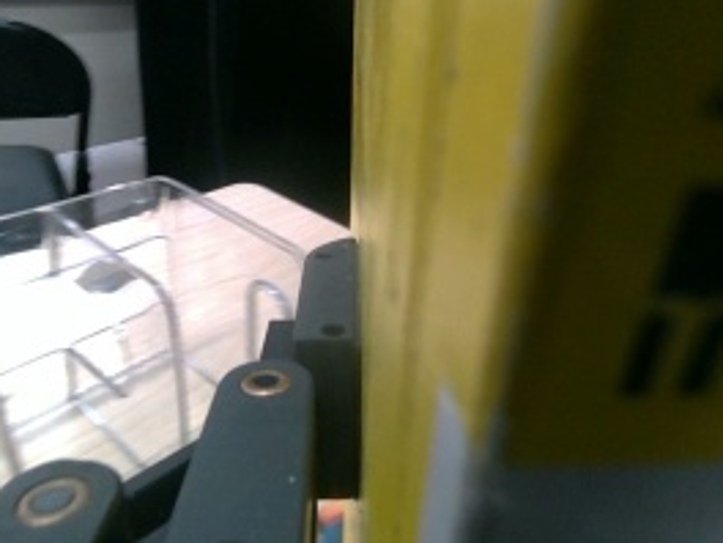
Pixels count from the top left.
Can you measure pixel x=91, y=486 to pixel x=247, y=228 in mm? A rough figure will do. -> approx. 288mm
Can you measure pixel x=61, y=516 to pixel x=168, y=209 in mm? A rough figure will do. -> approx. 355mm
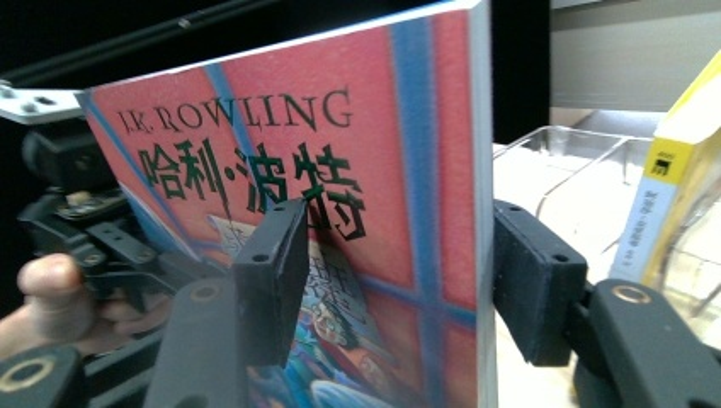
Can you measure the yellow book @ x=672, y=189 to pixel x=568, y=301 in mm? A rough figure will do. -> approx. 131mm
Can you measure pixel x=429, y=356 to pixel x=510, y=124 in mm? A rough figure will do. -> approx. 1500mm
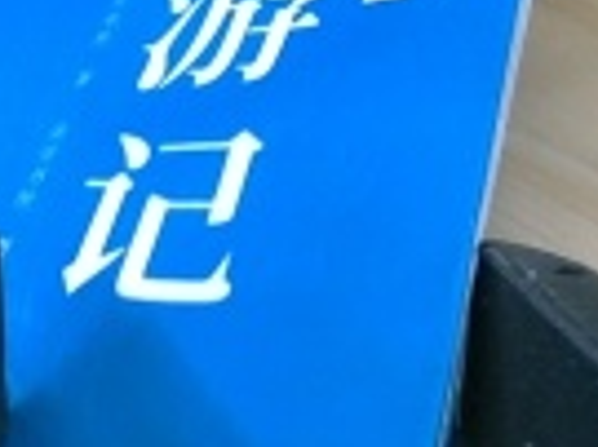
Can you measure pixel x=161, y=435 to pixel x=533, y=28 in mm? A rough figure will do. -> approx. 168mm
Can you measure pixel x=551, y=303 to pixel x=485, y=334 in mm? A rough figure will do. -> approx. 10mm
